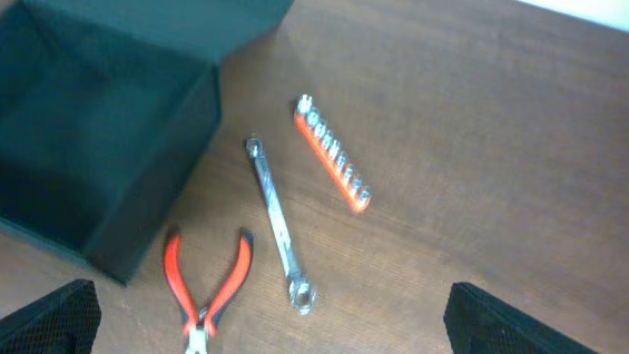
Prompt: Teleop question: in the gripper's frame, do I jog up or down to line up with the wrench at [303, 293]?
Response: down

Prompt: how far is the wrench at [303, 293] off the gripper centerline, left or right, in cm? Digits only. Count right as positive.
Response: +2.4

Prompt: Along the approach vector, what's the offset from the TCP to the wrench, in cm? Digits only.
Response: 15.0

